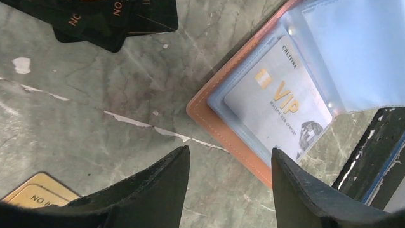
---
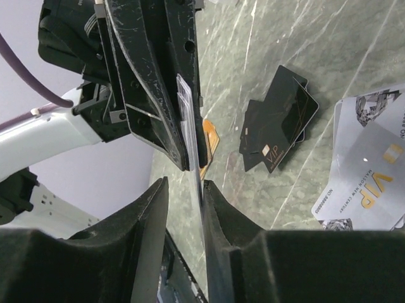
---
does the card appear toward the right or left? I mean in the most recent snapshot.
right
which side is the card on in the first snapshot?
right
